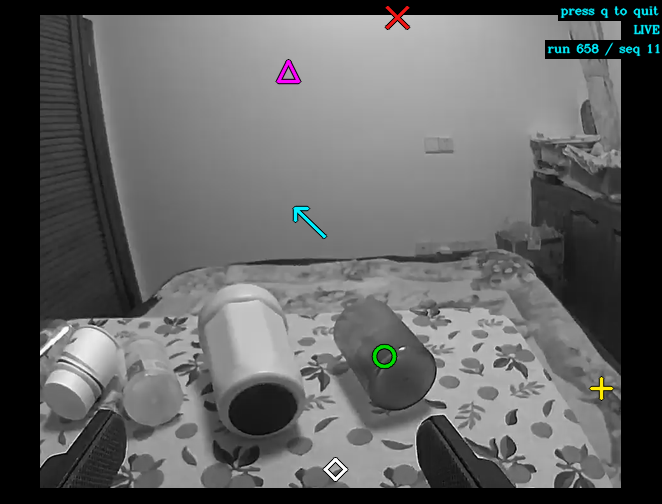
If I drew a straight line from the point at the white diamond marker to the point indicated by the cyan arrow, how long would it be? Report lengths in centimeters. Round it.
206 cm
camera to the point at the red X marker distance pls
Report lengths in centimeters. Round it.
193 cm
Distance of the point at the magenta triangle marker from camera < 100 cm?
No
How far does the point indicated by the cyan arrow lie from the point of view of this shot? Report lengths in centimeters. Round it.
226 cm
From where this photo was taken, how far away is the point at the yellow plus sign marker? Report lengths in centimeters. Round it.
65 cm
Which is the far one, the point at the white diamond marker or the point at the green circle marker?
The point at the green circle marker
